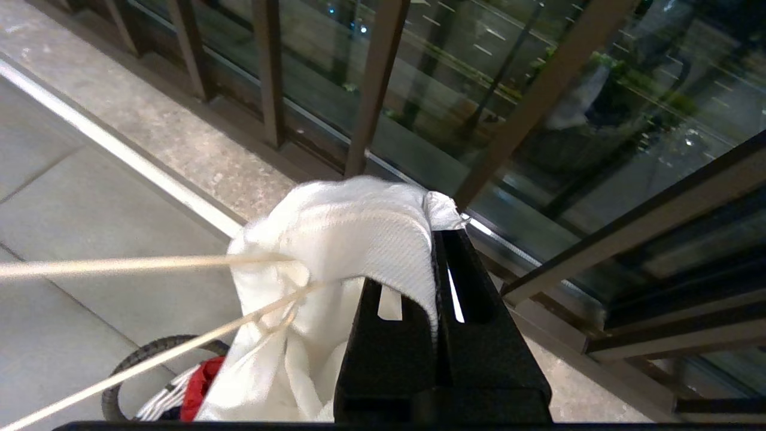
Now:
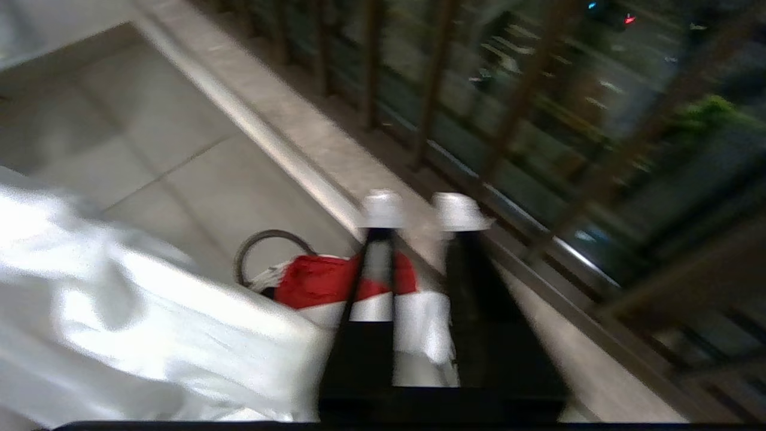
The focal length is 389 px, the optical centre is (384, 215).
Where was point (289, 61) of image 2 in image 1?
[142, 48]
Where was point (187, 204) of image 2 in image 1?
[26, 259]
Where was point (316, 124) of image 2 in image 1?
[201, 138]
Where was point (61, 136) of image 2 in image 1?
out of view
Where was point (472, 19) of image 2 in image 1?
out of view
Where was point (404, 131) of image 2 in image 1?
[328, 145]
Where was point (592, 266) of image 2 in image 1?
[572, 286]
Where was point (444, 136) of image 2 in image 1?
[385, 152]
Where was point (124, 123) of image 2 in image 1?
out of view
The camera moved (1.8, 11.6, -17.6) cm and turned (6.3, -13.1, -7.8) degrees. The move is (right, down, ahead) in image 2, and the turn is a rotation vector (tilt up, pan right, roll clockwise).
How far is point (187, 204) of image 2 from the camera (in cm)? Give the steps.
Same point in image 1: (26, 259)
Lens distortion: small
Without the rotation = (26, 259) rotated by (-6.3, 13.1, 7.8) degrees = (156, 256)
Shift in y = 256 − 204 = 52 px
Pixels from centre = 256 − 215 = 41 px
Depth = (focal length × move down − pixels from centre × move ahead) / shift = (389 × 11.6 − 41 × (-17.6)) / 52 = (4512.4 − (-721.6)) / 52 = 5234 / 52 = 100.7 cm
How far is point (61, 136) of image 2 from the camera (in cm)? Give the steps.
Same point in image 1: out of view, so can't triangulate
Depth ≈ 111.0 cm
